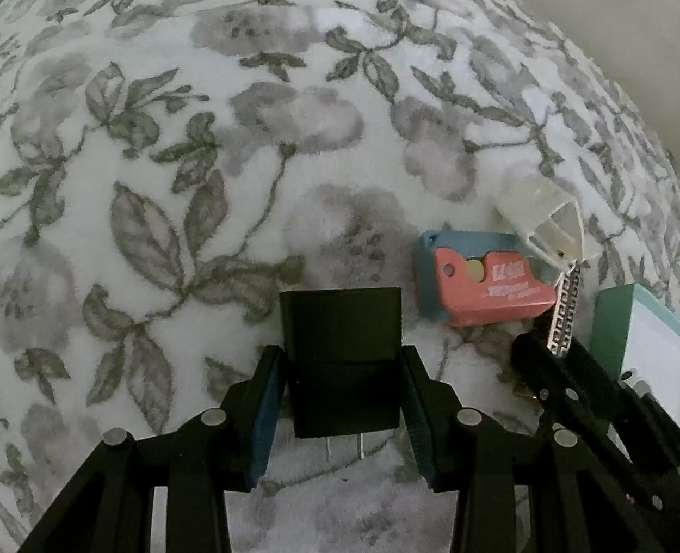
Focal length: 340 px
Give me the depth of the surface at (138, 88). I need it in cm. Round it. Don't use digits. thirteen centimetres
How much distance separates the camera from the surface at (609, 158)? I need it in cm. Round it. Don't use digits. twenty centimetres
Let me know whether the surface at (313, 458) is farther from the camera than 28 centimetres. no
The surface at (82, 344) to the surface at (609, 158), how far? I need it in cm. Round it. Don't use digits. thirty-seven centimetres
Tell me the distance from the viewpoint to the surface at (184, 444). I need it in cm. Round it. Don't use digits. six centimetres
Range to the surface at (128, 259)? I need it in cm. Round it. Don't use digits. twelve centimetres
How far into the scene is the surface at (82, 344), counting from the camera? I need it in cm. Round it. Don't use digits. eleven centimetres
distance from camera to the surface at (178, 443)? I need it in cm. Round it. Don't use digits. six centimetres
